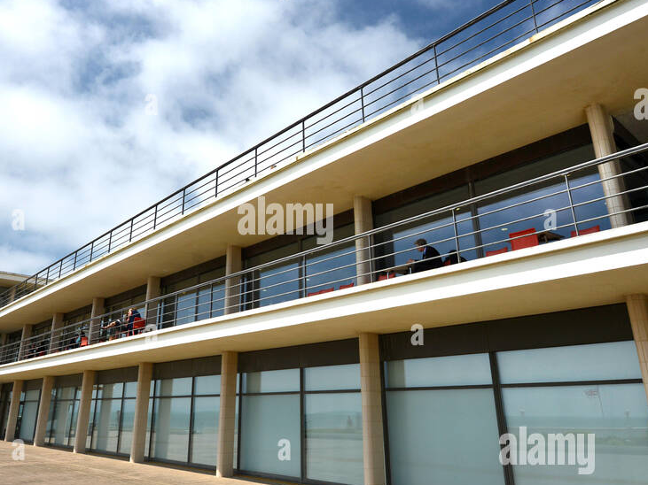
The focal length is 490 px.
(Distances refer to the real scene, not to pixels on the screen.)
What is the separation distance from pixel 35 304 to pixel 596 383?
78.6 ft

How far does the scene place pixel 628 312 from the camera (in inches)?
317

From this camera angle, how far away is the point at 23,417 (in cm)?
2595

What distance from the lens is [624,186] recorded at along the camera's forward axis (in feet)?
29.0

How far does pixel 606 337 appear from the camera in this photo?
839 centimetres

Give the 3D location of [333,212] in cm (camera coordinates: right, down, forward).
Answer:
(21, -78, 1344)

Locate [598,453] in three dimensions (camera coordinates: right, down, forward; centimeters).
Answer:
(432, 337, 806)

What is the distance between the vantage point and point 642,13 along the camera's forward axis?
758 centimetres

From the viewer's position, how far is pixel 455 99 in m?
9.37

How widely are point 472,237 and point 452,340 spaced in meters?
2.09

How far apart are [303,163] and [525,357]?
20.5 feet

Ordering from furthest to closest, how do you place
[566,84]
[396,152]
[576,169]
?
[396,152] → [566,84] → [576,169]

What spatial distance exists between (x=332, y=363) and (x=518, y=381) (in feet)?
14.3

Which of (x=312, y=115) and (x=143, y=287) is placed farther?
(x=143, y=287)

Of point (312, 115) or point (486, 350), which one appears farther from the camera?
point (312, 115)

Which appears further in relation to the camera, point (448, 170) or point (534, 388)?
point (448, 170)

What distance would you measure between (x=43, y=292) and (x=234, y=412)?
13.5 metres

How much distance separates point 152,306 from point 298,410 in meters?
8.52

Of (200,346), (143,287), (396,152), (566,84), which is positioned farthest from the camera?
(143,287)

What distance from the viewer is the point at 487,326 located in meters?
9.70

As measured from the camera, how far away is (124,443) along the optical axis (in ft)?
58.9

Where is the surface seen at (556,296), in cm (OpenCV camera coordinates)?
(365, 87, 814)

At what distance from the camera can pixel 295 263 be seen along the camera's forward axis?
1354 centimetres
